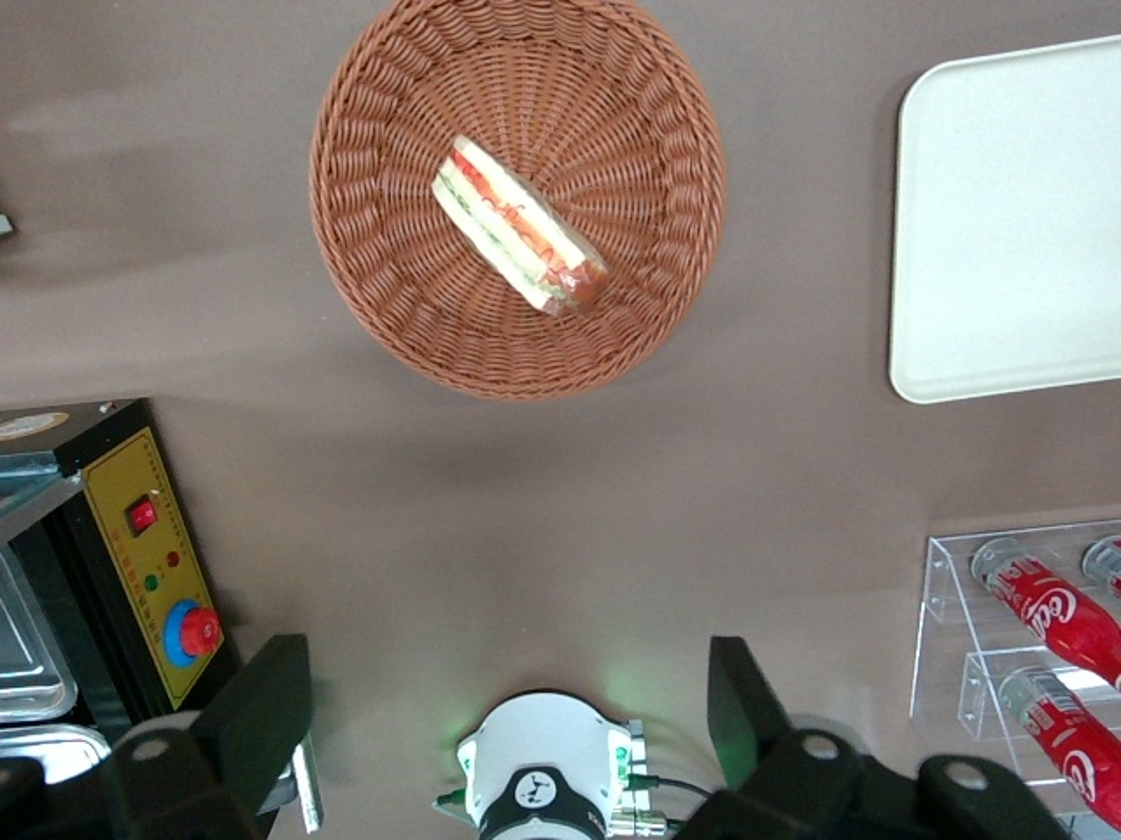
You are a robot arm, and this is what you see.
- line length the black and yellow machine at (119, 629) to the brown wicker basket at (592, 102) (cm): 53.8
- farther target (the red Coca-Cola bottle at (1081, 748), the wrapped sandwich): red Coca-Cola bottle
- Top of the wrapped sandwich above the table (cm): 12.8
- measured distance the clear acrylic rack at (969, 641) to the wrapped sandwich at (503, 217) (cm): 62.9
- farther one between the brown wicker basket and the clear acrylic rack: clear acrylic rack
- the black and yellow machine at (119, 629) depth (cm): 52.5
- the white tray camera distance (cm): 54.0
